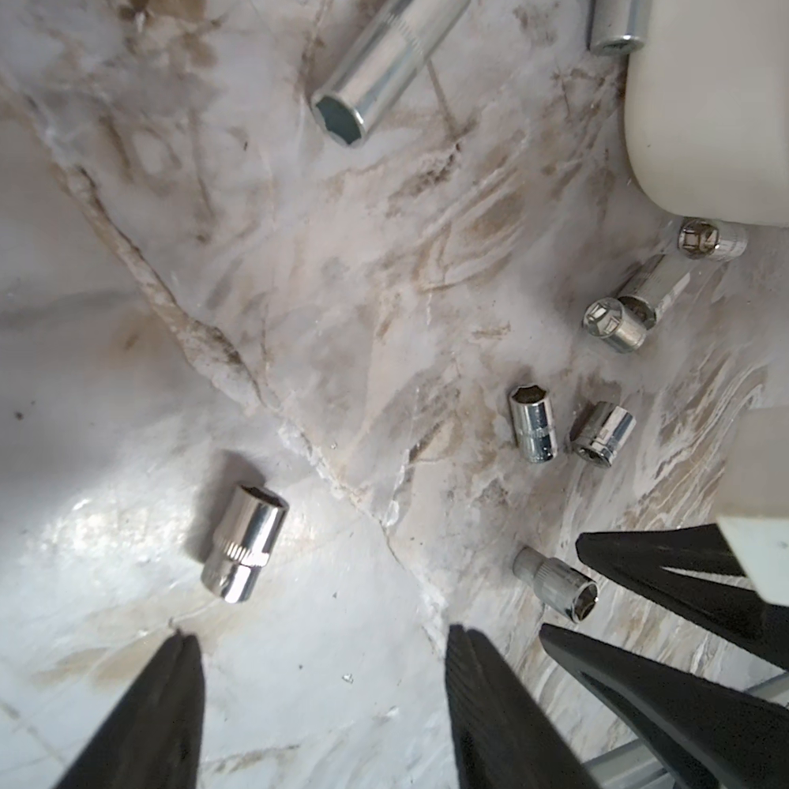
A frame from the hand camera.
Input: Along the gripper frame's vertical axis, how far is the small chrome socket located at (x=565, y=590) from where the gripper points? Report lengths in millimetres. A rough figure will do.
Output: down 73 mm
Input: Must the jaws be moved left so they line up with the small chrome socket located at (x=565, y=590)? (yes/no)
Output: no
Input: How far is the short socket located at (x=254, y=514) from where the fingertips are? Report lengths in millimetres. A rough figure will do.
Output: 44 mm
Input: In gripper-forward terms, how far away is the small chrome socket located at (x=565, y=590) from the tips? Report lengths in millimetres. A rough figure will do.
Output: 78 mm
